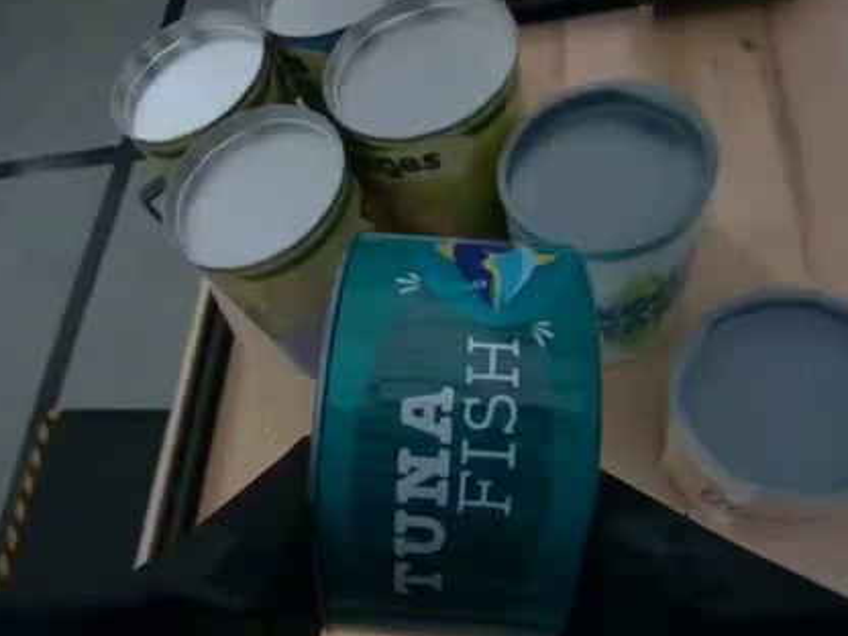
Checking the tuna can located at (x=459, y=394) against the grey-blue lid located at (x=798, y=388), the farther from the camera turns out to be the grey-blue lid.
